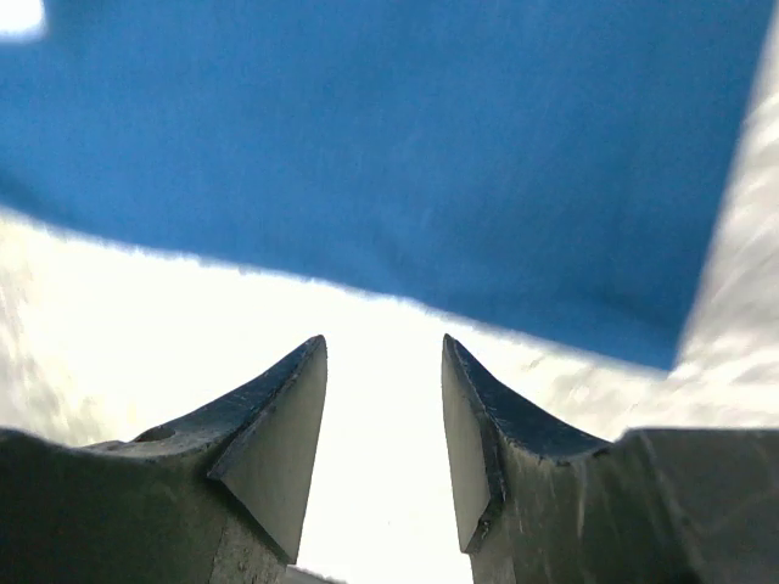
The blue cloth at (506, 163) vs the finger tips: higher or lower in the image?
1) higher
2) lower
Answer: 1) higher
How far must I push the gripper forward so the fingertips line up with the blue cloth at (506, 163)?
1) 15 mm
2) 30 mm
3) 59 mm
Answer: 3) 59 mm
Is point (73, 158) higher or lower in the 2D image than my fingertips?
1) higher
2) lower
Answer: 1) higher
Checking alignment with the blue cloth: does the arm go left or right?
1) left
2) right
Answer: 2) right
